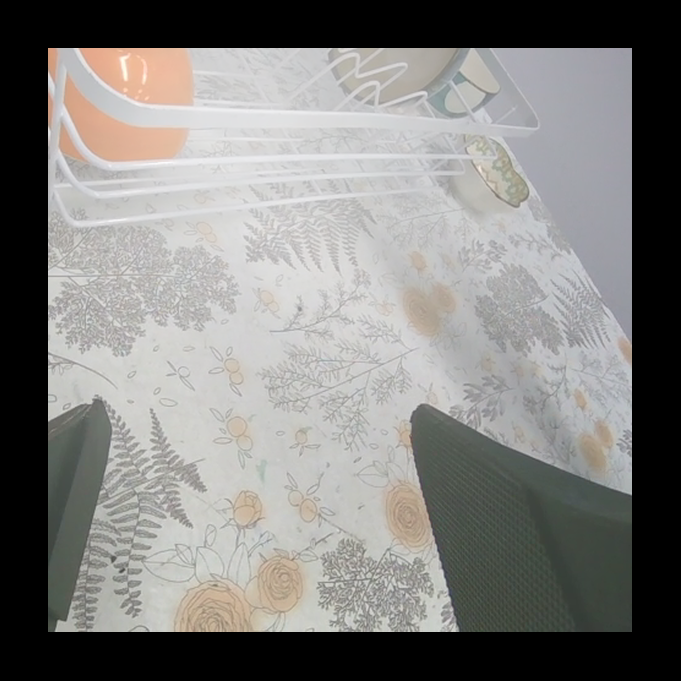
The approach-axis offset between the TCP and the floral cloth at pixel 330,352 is 14.2 centimetres.
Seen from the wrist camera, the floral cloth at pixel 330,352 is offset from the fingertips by 4.7 centimetres to the right.
